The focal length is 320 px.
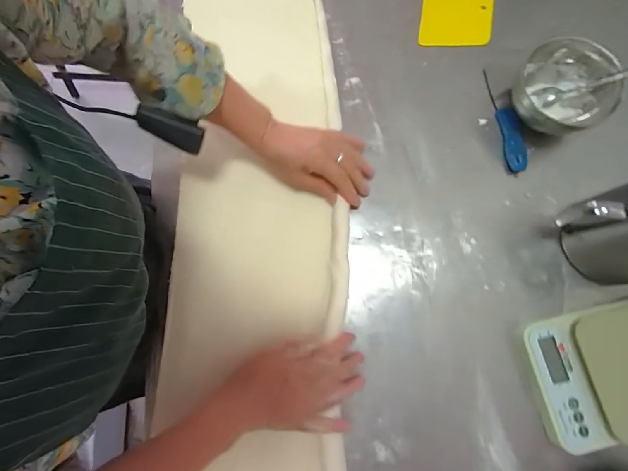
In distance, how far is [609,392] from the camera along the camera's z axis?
362 millimetres

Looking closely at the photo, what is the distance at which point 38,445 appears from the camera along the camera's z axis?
0.171 m

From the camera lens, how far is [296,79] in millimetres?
486

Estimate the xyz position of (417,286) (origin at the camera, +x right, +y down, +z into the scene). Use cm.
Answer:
(13.6, 6.7, 41.7)

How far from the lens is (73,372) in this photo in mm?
184

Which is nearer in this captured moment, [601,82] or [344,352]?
[344,352]

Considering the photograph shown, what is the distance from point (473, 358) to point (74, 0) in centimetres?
51.6

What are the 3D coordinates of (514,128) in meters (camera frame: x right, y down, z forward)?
(0.287, -0.154, 0.452)

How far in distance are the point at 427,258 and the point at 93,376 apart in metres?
0.368

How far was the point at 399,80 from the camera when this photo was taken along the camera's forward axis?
47.8 centimetres

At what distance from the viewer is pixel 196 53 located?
0.316 metres

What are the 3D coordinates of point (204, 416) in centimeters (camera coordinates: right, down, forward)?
(-10.9, 17.9, 31.3)

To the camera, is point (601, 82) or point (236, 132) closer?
point (236, 132)

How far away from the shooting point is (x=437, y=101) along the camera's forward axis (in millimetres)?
468

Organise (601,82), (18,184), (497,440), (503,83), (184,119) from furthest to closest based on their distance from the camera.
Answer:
(503,83)
(601,82)
(497,440)
(184,119)
(18,184)

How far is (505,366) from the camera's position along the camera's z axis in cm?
38.8

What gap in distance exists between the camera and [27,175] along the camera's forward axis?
0.162 metres

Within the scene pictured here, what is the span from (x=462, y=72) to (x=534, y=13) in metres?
0.340

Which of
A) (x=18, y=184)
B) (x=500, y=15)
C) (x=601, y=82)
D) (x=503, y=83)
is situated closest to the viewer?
(x=18, y=184)

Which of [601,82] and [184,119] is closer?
[184,119]

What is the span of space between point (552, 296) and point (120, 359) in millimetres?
479

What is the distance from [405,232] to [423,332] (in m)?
0.133

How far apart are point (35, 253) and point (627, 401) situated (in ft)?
1.847
